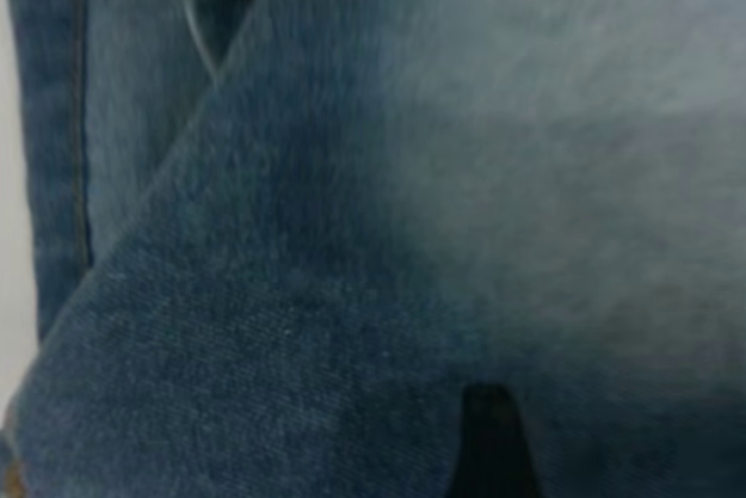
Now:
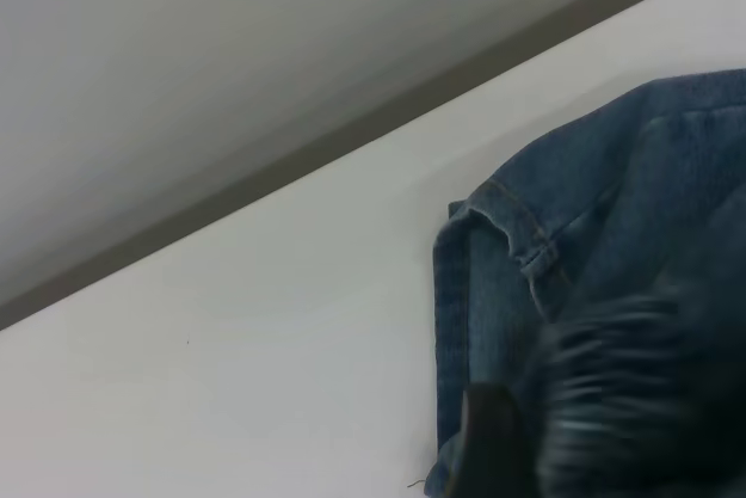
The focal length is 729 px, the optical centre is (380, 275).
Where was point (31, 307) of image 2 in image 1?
out of view
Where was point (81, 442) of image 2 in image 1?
out of view
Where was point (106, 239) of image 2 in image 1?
out of view
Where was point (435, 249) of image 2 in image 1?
out of view
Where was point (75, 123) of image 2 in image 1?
out of view
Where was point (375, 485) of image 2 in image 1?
out of view
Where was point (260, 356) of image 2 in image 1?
out of view
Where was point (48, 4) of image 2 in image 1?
out of view
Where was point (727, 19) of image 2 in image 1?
out of view
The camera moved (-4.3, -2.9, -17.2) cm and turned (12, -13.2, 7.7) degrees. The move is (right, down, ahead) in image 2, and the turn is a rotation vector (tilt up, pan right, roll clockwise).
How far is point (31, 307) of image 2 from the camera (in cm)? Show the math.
In image 1: out of view, so can't triangulate
Estimated depth ≈ 46.1 cm
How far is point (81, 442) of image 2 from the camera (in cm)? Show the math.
In image 1: out of view, so can't triangulate
Estimated depth ≈ 39.5 cm
